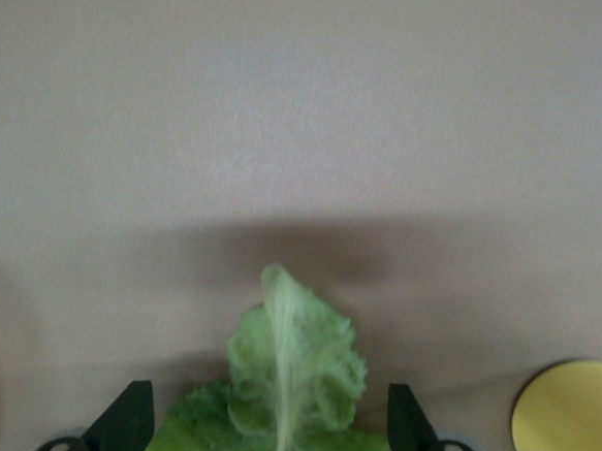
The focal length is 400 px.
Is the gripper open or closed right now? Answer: The gripper is open, with its two jaws spread apart.
Relative to my fingertips, how far to the side is the yellow round cap at (572, 413) in inches? Roughly is fine. Positive means right. Answer: 5
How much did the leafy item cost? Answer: Can't tell from the photo.
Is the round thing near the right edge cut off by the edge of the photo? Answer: Yes, part of it runs out of the frame.
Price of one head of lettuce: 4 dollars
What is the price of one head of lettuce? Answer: One head of lettuce is priced at 4 dollars.
